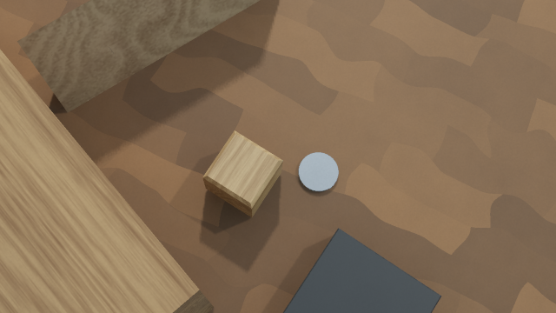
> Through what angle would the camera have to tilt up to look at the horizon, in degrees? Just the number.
75
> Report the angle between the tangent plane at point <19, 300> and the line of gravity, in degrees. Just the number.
90
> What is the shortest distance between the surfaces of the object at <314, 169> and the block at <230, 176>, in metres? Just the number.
0.007
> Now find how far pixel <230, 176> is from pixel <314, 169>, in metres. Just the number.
0.043
